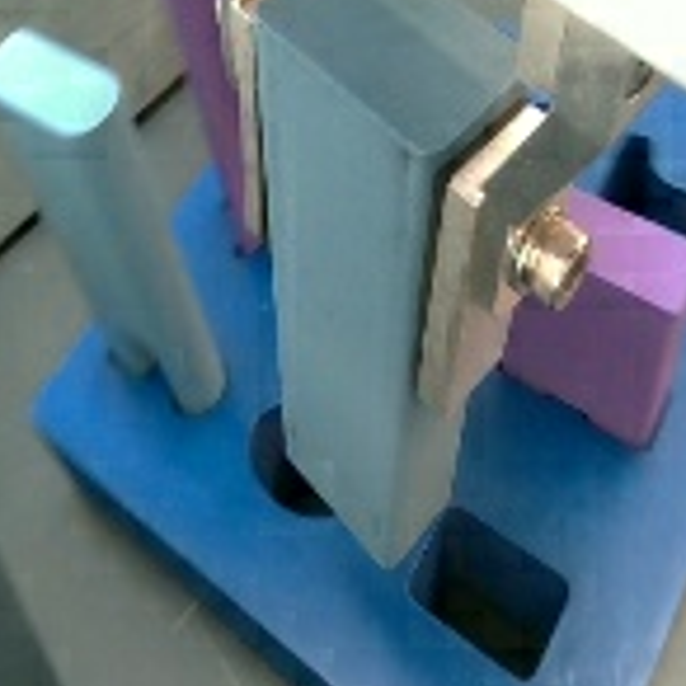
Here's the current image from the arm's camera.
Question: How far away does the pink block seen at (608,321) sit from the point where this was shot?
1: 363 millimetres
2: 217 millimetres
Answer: 2

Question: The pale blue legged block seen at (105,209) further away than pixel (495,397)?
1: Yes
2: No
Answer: 2

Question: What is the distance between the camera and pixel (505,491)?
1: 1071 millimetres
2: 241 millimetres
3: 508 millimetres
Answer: 2

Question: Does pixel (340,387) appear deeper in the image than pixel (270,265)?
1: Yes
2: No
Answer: 2

